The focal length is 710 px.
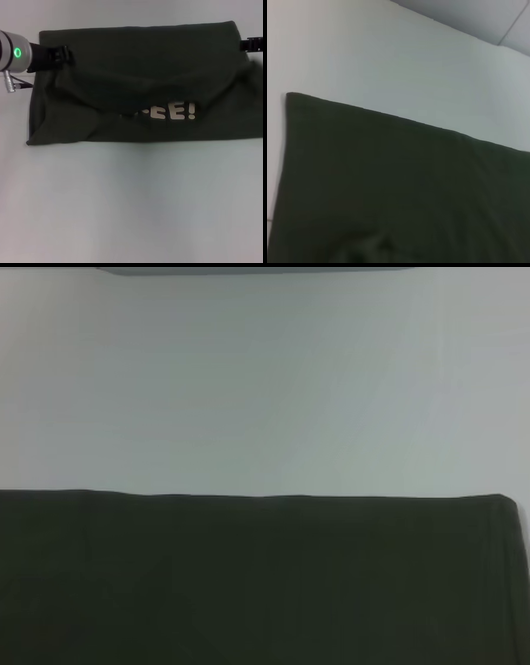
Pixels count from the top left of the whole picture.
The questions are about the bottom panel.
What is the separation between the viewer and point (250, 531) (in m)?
0.456

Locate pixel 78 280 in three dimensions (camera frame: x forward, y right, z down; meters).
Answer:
(0.805, -0.211, -0.210)

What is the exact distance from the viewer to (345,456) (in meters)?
0.511

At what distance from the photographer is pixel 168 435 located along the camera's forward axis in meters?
0.552

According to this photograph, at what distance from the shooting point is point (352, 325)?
0.672 metres

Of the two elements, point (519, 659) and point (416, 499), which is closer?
point (519, 659)

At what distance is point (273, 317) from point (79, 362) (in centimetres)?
19.1

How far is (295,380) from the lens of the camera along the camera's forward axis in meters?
0.601

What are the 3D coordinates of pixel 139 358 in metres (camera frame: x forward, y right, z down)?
(0.654, -0.115, -0.099)

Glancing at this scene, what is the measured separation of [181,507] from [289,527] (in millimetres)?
77

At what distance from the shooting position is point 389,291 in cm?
72.7

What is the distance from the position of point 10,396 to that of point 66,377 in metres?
0.050

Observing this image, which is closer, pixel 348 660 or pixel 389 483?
pixel 348 660

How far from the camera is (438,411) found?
1.793ft

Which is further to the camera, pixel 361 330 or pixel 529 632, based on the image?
pixel 361 330

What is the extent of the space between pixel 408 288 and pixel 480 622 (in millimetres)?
434

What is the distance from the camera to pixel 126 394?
1.982 ft

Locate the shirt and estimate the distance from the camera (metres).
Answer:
(186,606), 0.410 metres
